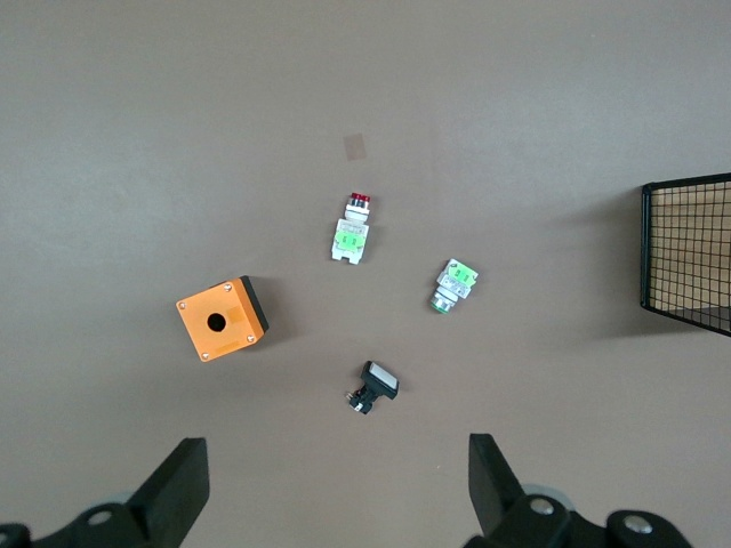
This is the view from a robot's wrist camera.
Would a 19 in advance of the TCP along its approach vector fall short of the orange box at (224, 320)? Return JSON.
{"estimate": false}
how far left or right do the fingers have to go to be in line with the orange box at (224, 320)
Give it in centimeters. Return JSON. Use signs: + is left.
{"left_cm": 15.9}
